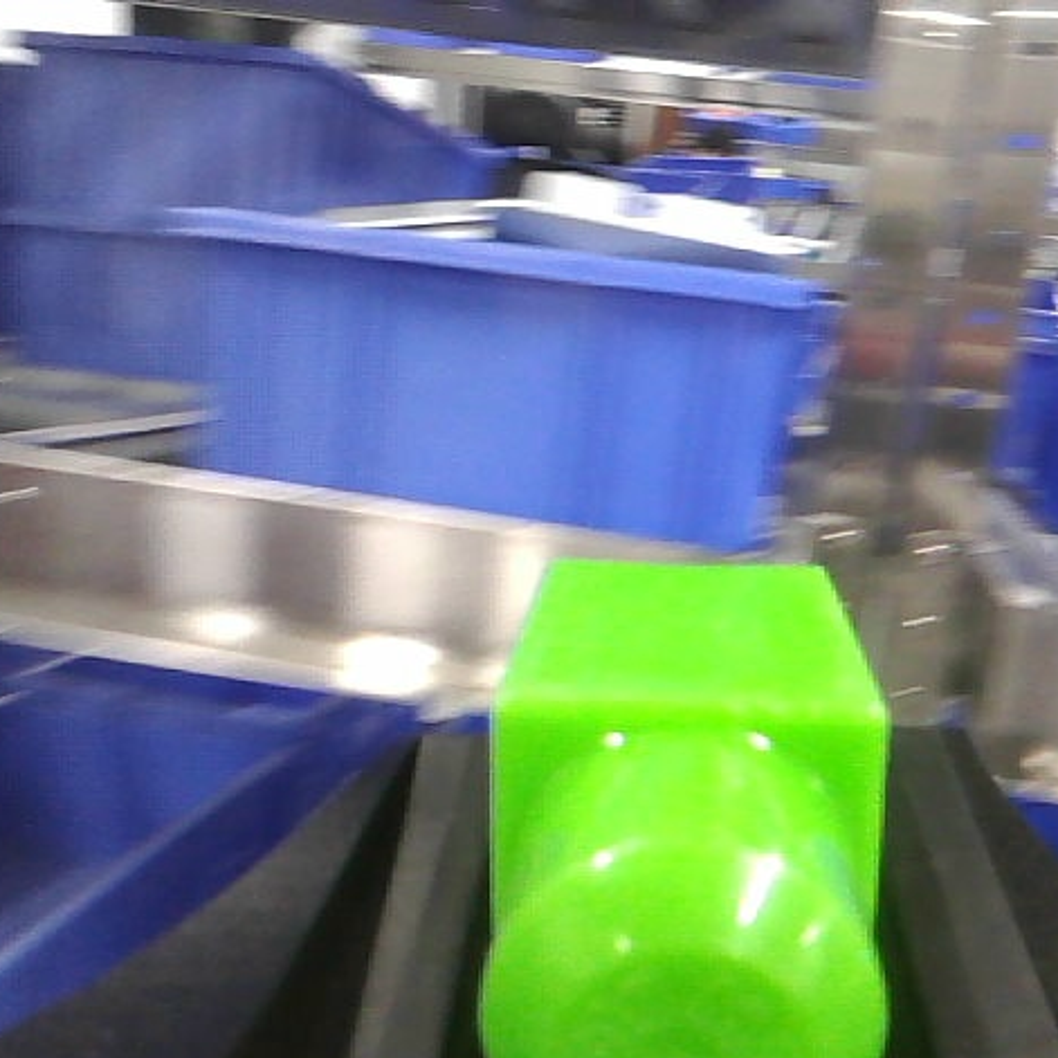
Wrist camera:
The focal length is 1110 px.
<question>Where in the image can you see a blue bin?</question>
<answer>(481, 371)</answer>
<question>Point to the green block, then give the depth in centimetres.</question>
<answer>(688, 677), 9.1 centimeters</answer>
